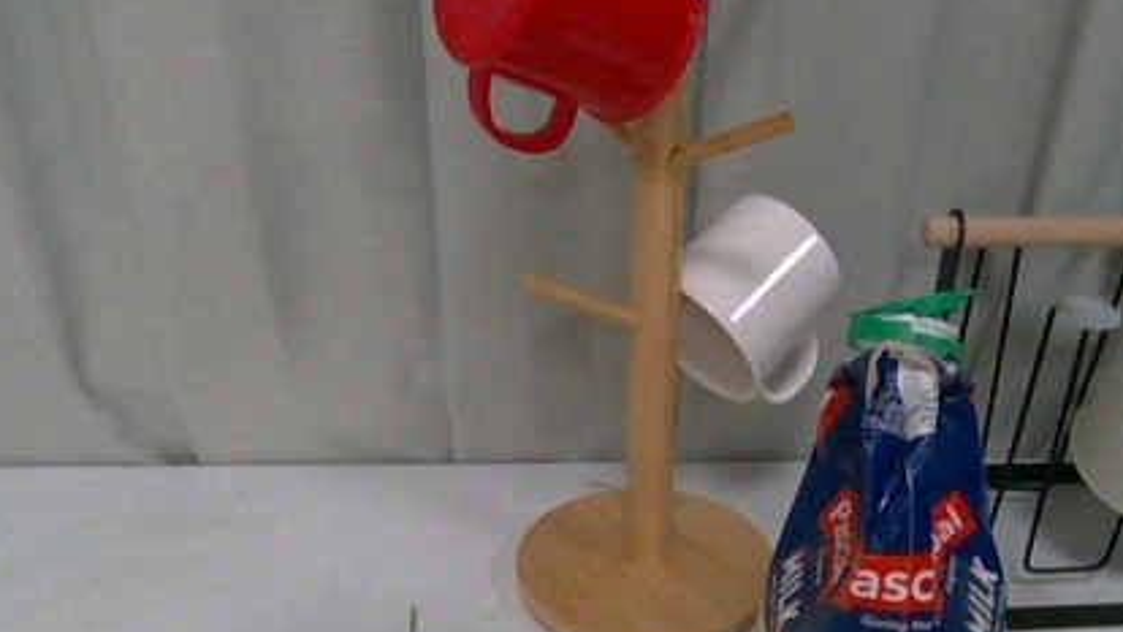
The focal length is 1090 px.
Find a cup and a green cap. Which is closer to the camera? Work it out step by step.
Cup: pixel (758, 272), depth: about 47.0 cm
Green cap: pixel (912, 318), depth: about 29.4 cm
Depths: 29.4 < 47.0
Closer to the camera: green cap
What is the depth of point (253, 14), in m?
0.46
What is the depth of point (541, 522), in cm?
55.5
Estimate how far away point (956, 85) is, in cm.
50.7
